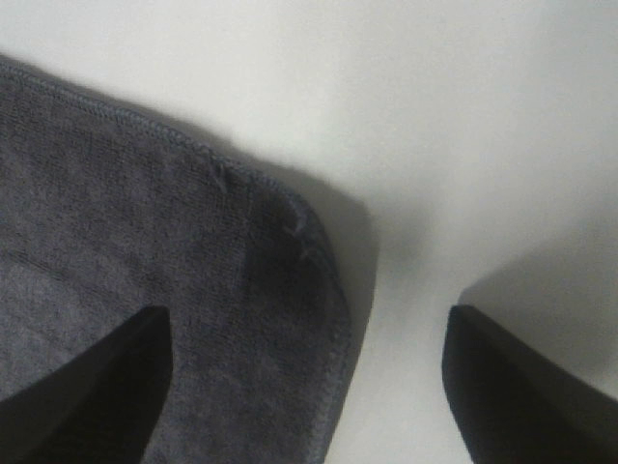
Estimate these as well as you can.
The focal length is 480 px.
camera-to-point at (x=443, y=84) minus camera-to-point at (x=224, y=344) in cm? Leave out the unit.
-4.6
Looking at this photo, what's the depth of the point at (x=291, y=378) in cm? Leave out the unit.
16.8
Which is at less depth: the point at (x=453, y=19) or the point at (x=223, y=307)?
point at (x=453, y=19)
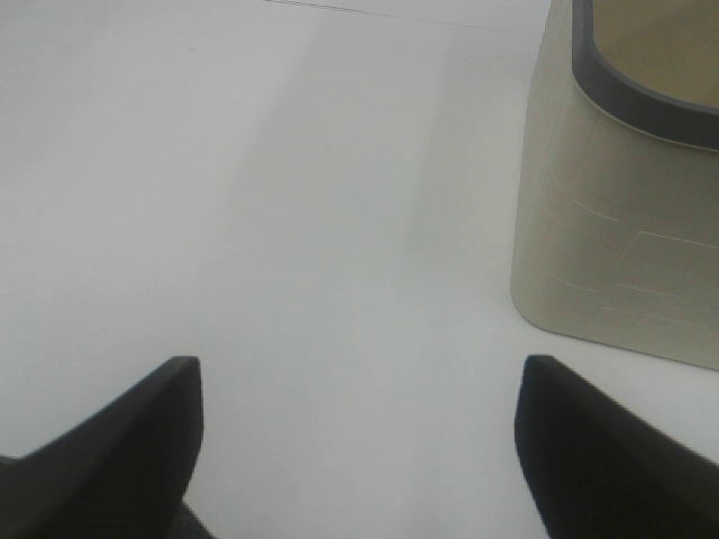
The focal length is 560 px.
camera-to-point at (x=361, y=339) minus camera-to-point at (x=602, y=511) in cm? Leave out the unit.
31.0
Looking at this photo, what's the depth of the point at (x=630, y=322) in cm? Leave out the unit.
36.3
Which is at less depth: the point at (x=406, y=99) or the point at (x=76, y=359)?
point at (x=76, y=359)
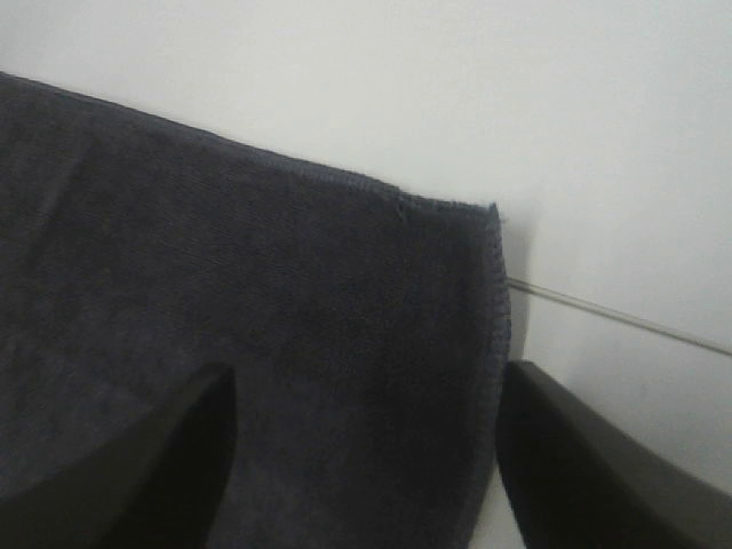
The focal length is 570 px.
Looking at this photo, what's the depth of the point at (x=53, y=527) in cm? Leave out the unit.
6.3
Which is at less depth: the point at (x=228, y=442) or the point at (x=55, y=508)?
point at (x=55, y=508)
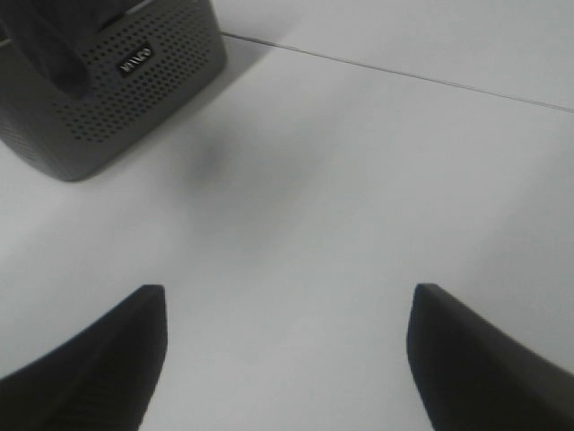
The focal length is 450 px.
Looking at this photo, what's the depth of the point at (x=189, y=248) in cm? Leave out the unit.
49.2
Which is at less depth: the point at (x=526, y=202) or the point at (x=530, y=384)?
point at (x=530, y=384)
